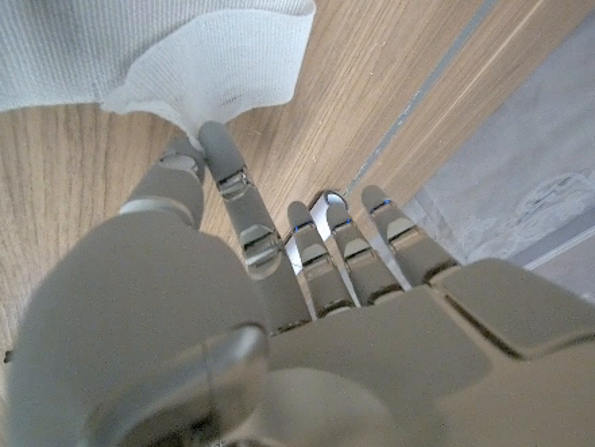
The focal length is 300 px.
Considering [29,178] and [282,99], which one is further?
[282,99]

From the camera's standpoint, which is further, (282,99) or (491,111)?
(491,111)

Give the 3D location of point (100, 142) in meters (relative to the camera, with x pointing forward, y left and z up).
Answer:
(0.158, 0.103, 0.038)

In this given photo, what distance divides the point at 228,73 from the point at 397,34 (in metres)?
0.14

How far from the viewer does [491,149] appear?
1.607ft

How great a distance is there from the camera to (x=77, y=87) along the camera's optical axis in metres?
0.13

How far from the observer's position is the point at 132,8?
0.12 metres

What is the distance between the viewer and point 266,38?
158 mm

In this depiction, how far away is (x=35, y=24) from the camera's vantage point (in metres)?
0.11

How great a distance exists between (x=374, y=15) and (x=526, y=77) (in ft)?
1.29

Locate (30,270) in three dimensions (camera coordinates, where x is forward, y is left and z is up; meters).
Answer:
(0.192, 0.172, -0.028)

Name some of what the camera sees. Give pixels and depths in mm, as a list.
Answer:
- bandage (47,50): 119 mm

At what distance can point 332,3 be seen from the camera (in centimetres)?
17.5

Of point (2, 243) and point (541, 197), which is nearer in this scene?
point (2, 243)

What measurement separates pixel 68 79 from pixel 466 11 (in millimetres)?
285

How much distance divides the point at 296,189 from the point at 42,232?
0.20m

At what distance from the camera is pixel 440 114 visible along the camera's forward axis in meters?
0.38

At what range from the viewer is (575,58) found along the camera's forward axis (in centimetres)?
42.3
